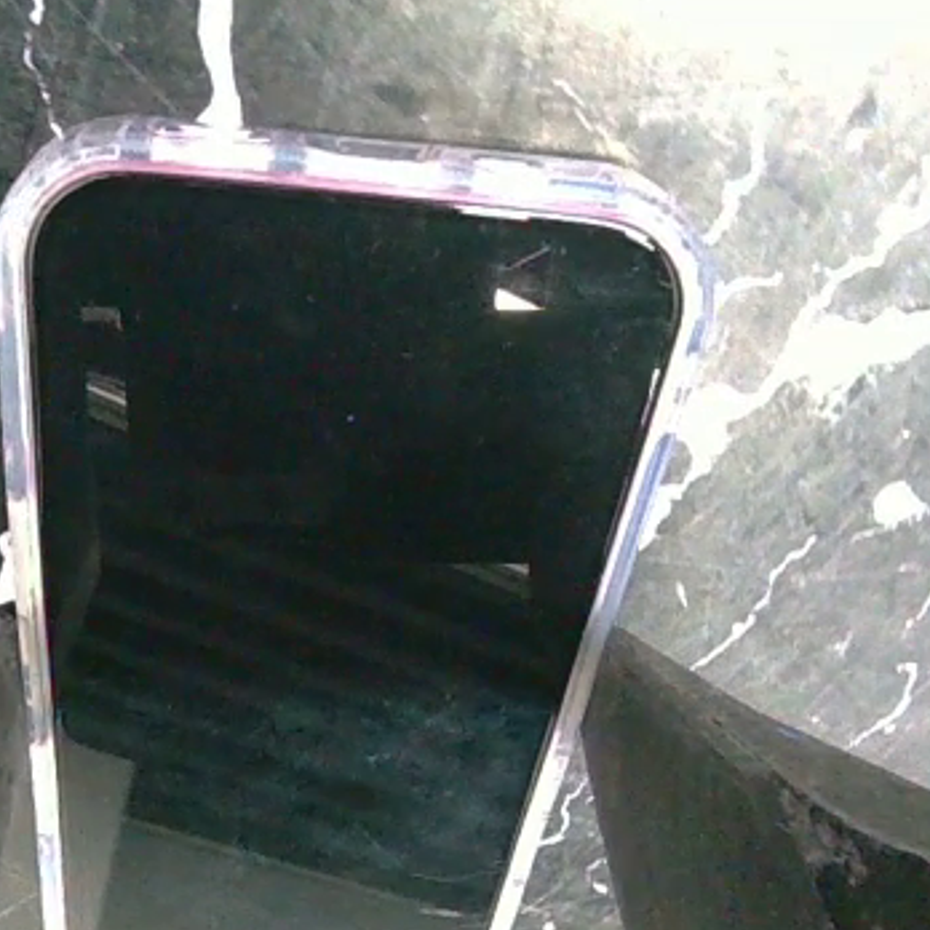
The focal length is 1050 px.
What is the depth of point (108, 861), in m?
0.164
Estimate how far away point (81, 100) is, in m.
0.107
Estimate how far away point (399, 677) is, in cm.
14.3
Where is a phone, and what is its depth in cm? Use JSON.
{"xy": [343, 391], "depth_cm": 11.8}
